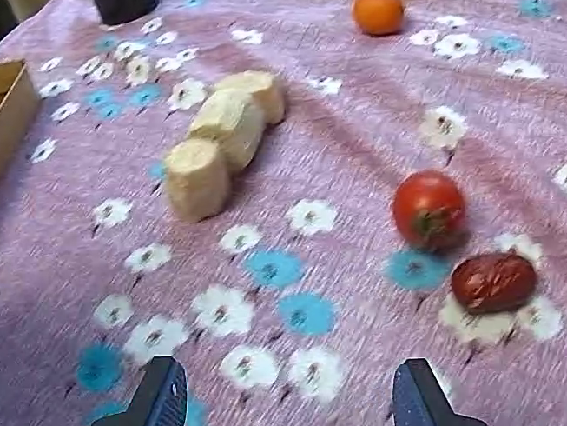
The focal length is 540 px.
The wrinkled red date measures 2.1cm across.
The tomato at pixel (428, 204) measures 2.8cm across.
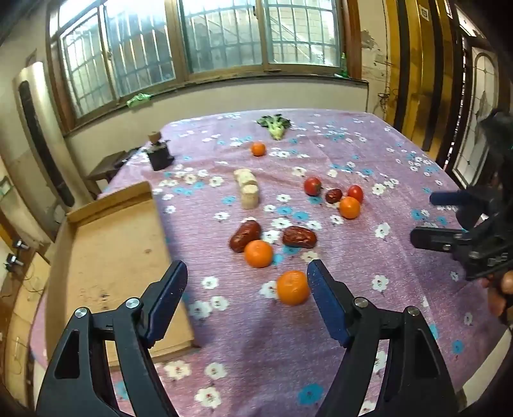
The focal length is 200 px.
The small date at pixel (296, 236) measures 2.5cm across.
